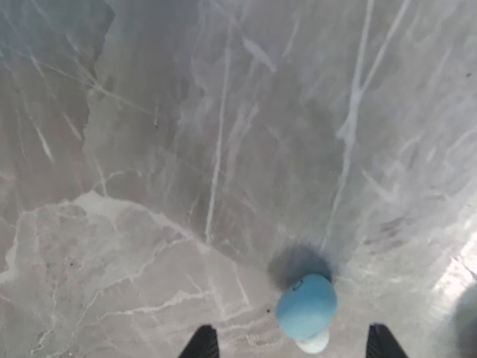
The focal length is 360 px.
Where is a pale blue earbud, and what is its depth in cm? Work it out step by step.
Pixel: (305, 309)
Opposite edges: (289, 336), (334, 289)
Size in the image = √((334 - 289)² + (336 - 289)²) = 65 px
Actual size ≈ 2.0 cm
Depth = focal length × actual size / size in the image = 360 × 2.0 / 65 = 11.1 cm
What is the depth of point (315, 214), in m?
0.111
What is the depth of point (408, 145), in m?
0.096
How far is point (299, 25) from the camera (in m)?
0.091
